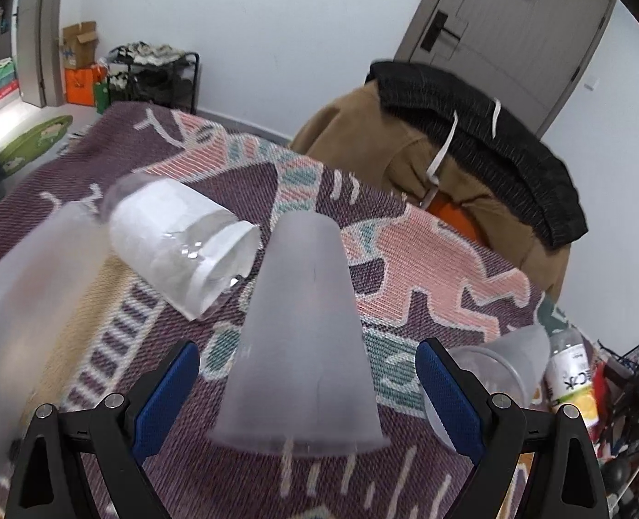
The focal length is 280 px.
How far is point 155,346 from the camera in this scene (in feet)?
0.52

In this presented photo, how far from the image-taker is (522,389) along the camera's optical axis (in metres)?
0.12

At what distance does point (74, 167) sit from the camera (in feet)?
0.63

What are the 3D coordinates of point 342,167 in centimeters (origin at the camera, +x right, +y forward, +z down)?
(4.1, 46.1, -15.5)

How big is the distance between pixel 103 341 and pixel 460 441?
20.4cm

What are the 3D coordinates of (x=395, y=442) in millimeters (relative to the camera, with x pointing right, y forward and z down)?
(56, 168, 131)

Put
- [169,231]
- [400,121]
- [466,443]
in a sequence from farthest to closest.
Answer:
[400,121]
[169,231]
[466,443]

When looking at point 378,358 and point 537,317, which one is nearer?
point 378,358

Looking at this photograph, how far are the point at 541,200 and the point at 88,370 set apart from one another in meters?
0.61

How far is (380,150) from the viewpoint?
0.44 meters

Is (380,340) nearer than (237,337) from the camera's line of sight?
No

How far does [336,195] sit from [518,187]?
36.1 centimetres

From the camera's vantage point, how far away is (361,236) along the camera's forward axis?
0.881 feet

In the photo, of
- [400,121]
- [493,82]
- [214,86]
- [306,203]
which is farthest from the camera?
[214,86]

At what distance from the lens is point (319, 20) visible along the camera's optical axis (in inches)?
40.05

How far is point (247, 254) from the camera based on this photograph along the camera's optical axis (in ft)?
0.62

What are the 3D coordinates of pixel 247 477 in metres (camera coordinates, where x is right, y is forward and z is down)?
(-0.041, 0.128, 0.130)

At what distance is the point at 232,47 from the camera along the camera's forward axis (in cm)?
118.6

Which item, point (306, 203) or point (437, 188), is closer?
point (306, 203)

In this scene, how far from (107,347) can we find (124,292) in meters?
0.04

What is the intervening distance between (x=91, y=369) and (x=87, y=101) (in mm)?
2440

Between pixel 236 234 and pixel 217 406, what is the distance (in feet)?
0.35

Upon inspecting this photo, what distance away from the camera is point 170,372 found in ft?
0.27
